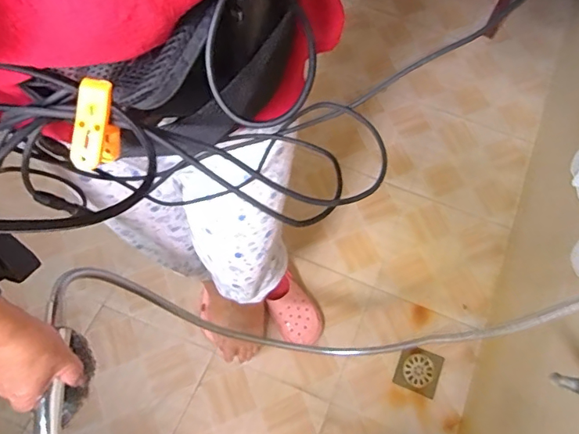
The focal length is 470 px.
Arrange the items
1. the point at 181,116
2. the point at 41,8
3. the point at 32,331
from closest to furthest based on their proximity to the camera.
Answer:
the point at 41,8 < the point at 181,116 < the point at 32,331

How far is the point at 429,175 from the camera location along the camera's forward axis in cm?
130.7

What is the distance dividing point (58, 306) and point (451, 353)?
0.875 m

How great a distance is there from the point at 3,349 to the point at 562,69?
4.888 feet

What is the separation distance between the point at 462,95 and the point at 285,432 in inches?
42.37

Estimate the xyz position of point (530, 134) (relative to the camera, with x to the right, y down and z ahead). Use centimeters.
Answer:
(70.6, -24.4, 132.1)

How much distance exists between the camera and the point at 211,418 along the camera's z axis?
105.9 centimetres

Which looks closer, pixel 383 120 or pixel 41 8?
pixel 41 8

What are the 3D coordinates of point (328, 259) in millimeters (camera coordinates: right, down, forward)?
(102, 110, 1207)

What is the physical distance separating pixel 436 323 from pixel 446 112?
664 mm

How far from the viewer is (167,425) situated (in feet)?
3.459

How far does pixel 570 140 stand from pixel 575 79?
171mm

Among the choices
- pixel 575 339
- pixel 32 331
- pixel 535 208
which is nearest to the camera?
pixel 32 331

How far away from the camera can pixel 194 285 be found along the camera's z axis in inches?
46.56

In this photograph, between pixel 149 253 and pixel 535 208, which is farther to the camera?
pixel 535 208

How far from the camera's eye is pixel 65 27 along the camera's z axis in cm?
25.5

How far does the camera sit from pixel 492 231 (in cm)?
121.0

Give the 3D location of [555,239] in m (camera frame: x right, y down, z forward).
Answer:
(0.731, 0.063, 1.228)

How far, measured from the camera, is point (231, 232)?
62.5 cm

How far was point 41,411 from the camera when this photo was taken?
519 mm

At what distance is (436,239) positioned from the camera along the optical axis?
4.011ft

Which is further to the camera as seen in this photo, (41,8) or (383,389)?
(383,389)

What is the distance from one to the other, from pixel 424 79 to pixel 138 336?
111.9 centimetres
